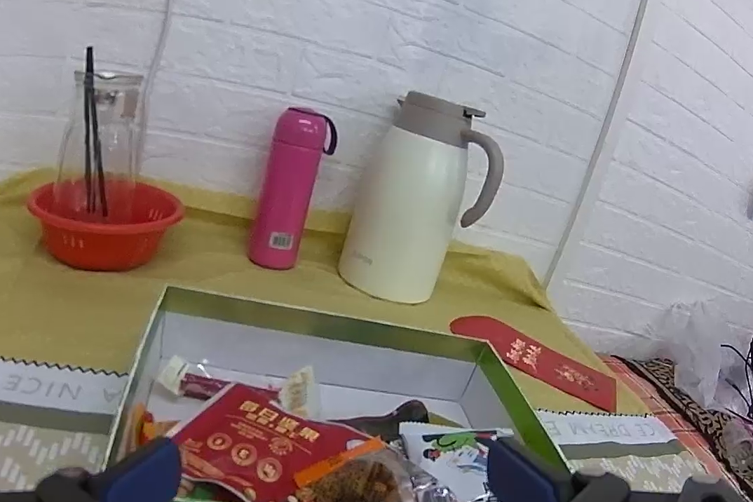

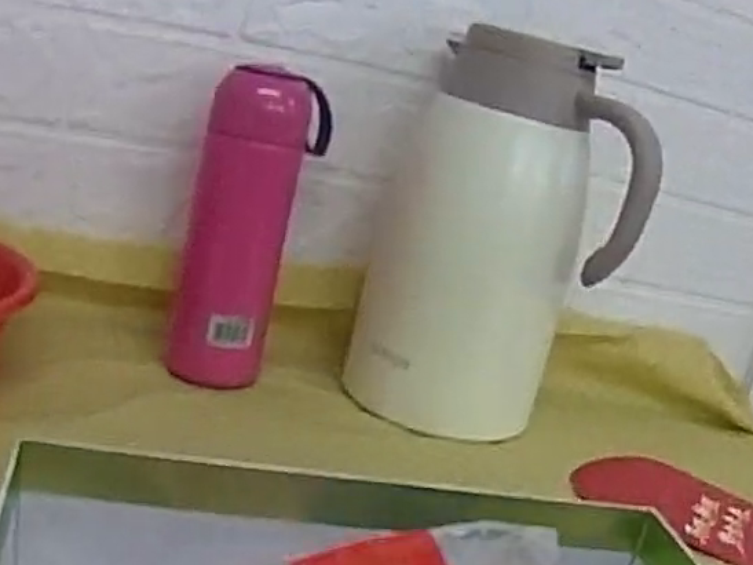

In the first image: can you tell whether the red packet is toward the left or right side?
left
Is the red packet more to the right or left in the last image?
right
